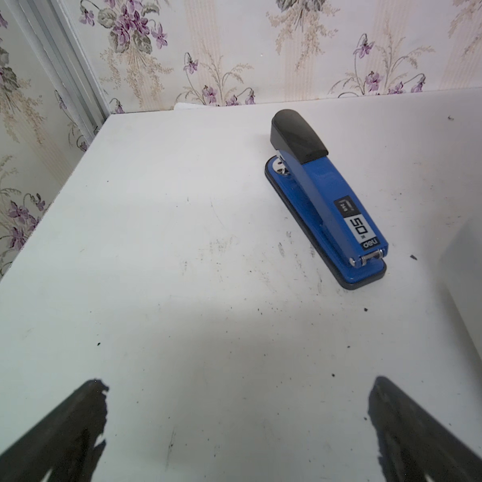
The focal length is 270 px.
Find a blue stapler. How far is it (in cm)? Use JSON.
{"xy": [315, 193], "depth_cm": 20.1}
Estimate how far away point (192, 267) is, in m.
0.226
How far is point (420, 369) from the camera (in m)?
0.162
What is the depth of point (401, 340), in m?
0.173
